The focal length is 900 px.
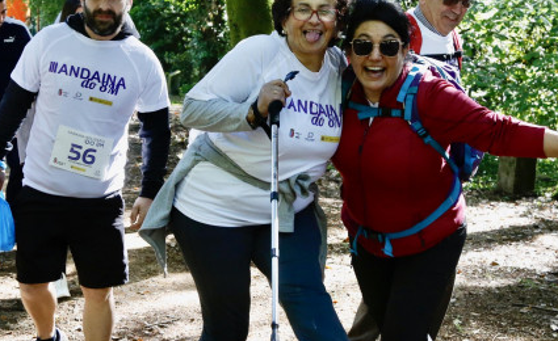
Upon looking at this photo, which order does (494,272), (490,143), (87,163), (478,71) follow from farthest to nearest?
(478,71)
(494,272)
(87,163)
(490,143)

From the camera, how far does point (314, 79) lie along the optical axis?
366cm

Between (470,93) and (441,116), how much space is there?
7978mm

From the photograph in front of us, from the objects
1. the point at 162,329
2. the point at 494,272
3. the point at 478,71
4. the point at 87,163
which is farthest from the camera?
the point at 478,71

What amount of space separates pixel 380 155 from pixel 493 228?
5.49 m

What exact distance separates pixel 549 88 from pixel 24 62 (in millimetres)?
8505

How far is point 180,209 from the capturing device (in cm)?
369

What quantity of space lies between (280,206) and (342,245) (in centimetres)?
466

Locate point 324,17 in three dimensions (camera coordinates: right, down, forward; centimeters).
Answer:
(18, -61, 360)

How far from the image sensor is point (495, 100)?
445 inches

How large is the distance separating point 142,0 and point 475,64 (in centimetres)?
1593

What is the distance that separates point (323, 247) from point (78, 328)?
2618mm

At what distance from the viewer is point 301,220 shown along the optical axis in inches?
145

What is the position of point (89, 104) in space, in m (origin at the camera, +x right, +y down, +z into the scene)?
(-0.90, -0.32, 4.26)

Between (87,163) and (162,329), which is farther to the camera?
(162,329)

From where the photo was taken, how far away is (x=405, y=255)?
3798mm

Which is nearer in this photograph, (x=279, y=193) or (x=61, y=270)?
(x=279, y=193)

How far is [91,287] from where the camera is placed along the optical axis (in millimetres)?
4387

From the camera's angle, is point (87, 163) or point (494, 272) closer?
point (87, 163)

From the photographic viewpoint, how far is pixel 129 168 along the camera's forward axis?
12.1m

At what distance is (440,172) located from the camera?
3735mm

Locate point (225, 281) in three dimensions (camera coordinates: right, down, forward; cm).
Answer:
(-21, 44, 355)

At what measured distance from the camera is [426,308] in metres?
3.78
